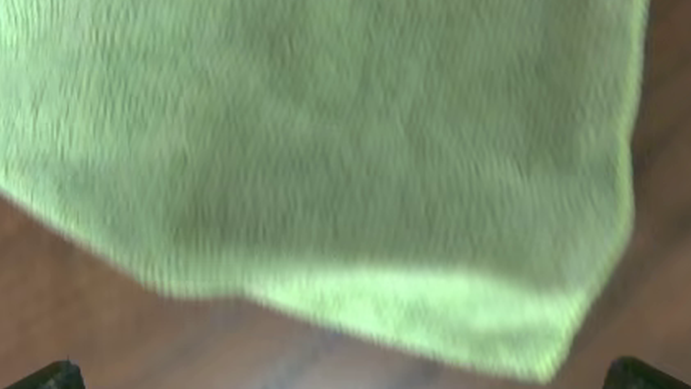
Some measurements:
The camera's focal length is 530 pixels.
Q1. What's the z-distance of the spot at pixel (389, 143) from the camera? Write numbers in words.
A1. fifteen centimetres

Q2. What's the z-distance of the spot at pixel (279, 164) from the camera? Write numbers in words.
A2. fifteen centimetres

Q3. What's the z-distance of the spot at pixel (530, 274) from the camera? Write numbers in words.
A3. fourteen centimetres

